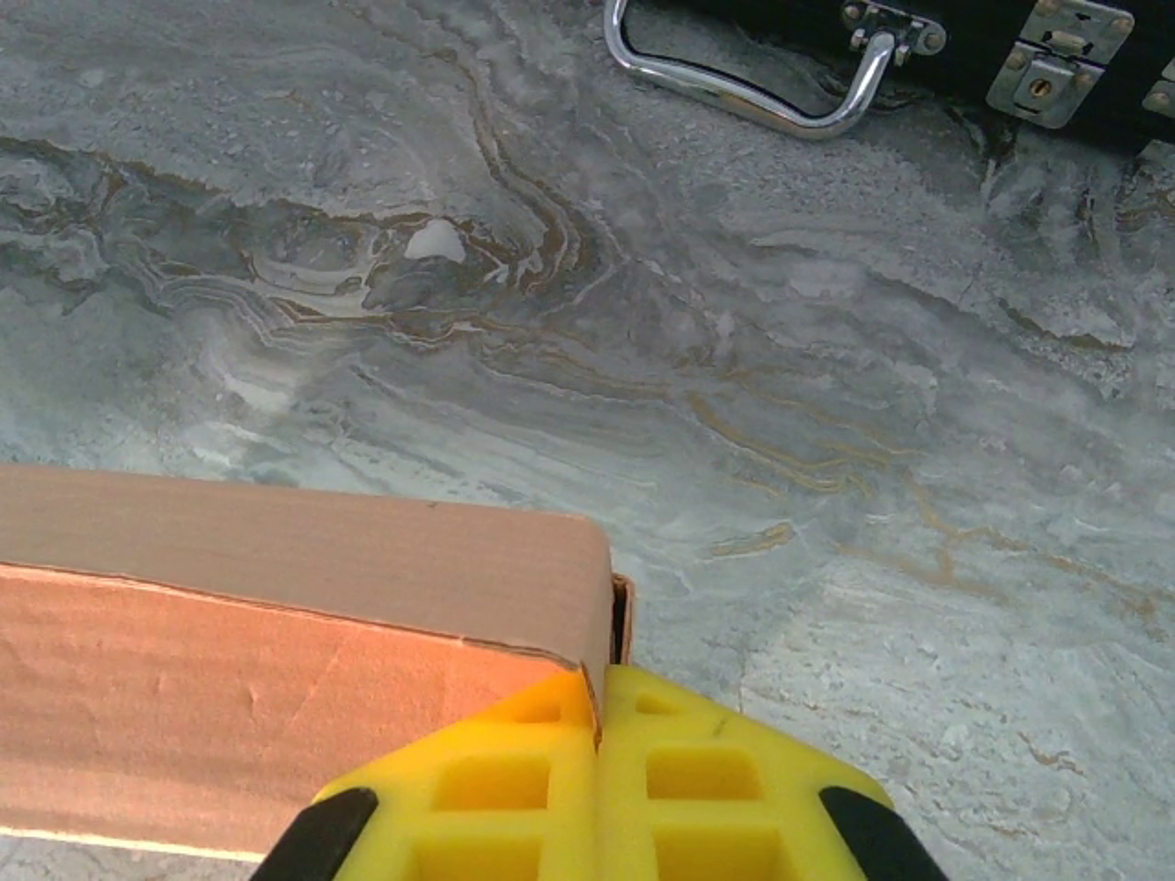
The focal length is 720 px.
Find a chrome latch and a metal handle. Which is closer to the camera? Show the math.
Chrome latch: pixel (1071, 37), depth ~ 21.0 cm
Metal handle: pixel (687, 78), depth ~ 25.9 cm
Depths: 21.0 < 25.9
Answer: chrome latch
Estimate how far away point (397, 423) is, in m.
0.227
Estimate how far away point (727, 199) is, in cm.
24.9
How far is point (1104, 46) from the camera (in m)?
0.208
